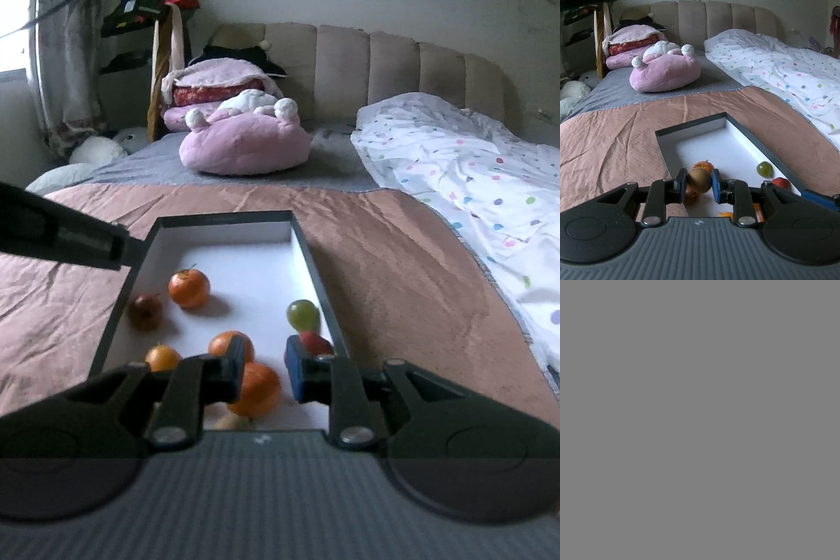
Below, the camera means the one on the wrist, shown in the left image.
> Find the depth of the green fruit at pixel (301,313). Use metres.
approximately 0.28 metres
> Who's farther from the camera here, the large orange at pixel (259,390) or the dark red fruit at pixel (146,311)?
the dark red fruit
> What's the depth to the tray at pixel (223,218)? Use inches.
approximately 16 inches
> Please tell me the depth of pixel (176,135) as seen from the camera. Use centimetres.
approximately 116 centimetres
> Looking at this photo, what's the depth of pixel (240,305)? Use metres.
approximately 0.31 metres
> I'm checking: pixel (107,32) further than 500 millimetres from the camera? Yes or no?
yes
